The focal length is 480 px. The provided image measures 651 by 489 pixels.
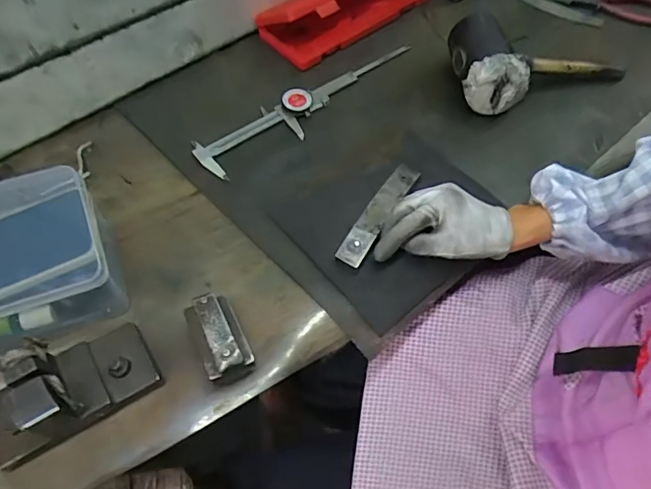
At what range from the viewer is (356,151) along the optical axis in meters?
0.570

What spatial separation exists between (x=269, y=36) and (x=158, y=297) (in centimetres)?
38.5

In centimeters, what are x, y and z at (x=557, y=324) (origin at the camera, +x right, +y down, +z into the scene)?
(24.5, 8.4, 50.1)

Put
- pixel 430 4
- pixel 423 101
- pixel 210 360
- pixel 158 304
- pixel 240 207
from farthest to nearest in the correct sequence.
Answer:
pixel 430 4 → pixel 423 101 → pixel 240 207 → pixel 158 304 → pixel 210 360

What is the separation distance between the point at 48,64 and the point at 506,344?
56.8cm

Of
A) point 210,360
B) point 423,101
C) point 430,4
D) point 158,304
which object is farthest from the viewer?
point 430,4

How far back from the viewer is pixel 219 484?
89.8cm

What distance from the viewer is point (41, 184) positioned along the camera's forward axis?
42.7cm

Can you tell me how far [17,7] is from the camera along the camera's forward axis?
454mm

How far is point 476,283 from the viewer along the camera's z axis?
549mm

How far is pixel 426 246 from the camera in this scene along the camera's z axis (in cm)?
46.3

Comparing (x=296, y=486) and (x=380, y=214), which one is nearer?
(x=380, y=214)

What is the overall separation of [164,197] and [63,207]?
0.365 ft

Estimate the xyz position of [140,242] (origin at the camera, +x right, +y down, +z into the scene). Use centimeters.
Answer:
(-19.0, -0.2, 50.7)

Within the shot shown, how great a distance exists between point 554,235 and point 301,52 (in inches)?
16.48

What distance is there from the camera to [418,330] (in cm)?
54.6

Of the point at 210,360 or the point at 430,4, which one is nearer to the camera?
the point at 210,360

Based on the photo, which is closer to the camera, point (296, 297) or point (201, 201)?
point (296, 297)

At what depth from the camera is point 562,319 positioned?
0.494m

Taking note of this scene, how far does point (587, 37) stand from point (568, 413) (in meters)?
0.585

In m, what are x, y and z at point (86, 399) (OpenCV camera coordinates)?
(-0.194, 0.126, 0.402)

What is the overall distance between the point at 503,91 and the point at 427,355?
0.329 metres

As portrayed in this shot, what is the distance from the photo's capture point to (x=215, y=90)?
65.5cm
